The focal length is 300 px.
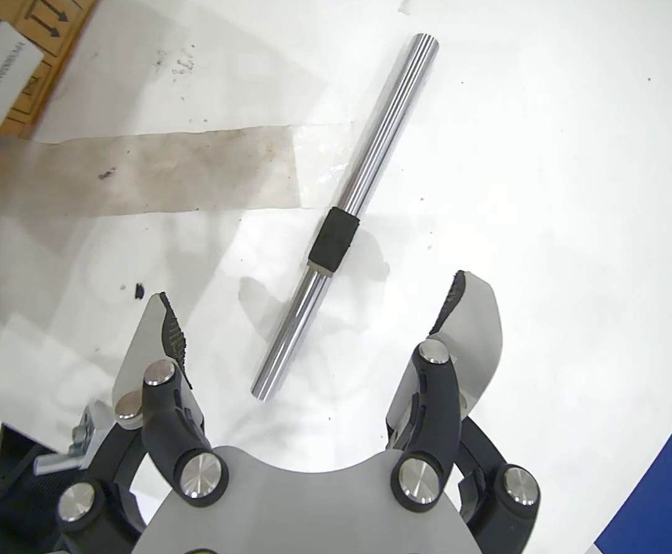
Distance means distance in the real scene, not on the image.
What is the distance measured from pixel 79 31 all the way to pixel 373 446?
12.65 inches

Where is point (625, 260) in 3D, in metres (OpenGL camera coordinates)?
(0.185, 0.010, -0.186)

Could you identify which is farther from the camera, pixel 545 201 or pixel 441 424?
pixel 545 201

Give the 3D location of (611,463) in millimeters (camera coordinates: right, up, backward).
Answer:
(199, -135, -206)

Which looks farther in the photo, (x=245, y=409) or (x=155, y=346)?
(x=245, y=409)

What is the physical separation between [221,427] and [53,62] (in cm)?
25.0

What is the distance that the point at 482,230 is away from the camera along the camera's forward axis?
0.18m

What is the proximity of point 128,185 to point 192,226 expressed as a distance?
0.05 meters

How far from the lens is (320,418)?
19.7cm

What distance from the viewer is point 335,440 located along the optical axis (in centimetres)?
19.9

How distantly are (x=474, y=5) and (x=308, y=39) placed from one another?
0.329 feet

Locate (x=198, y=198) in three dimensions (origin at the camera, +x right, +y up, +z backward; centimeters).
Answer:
(-8.5, 4.7, -17.6)

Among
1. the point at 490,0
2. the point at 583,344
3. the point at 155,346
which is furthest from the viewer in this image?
the point at 583,344

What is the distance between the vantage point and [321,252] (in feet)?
0.55

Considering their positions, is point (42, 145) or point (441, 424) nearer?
point (441, 424)

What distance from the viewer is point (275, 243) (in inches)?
7.13

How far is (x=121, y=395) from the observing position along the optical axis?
0.264 ft

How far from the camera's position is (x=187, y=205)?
176 mm

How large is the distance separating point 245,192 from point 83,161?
10.2 cm

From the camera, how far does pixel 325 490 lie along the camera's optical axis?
0.188 feet

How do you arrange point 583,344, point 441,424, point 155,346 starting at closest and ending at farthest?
point 441,424 → point 155,346 → point 583,344

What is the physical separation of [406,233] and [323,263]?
5.5 cm

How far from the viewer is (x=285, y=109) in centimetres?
17.1
